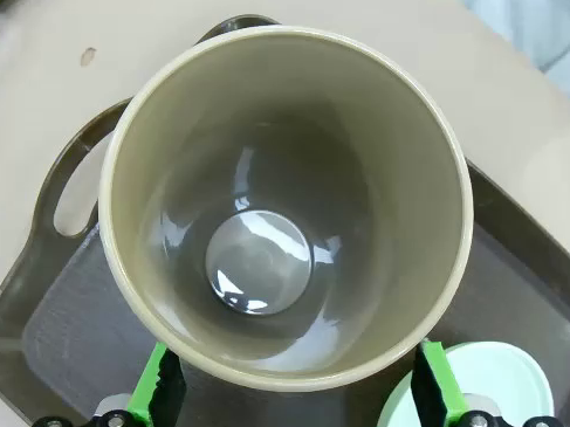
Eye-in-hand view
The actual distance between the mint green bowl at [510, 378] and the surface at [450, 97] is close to 20.3 cm.
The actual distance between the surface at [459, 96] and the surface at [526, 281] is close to 14.7 cm.
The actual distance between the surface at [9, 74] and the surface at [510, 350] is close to 37.8 cm.
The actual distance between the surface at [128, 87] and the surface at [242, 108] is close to 17.7 cm.
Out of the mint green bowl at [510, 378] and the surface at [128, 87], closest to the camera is the mint green bowl at [510, 378].
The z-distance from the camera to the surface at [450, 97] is 29.6 cm.
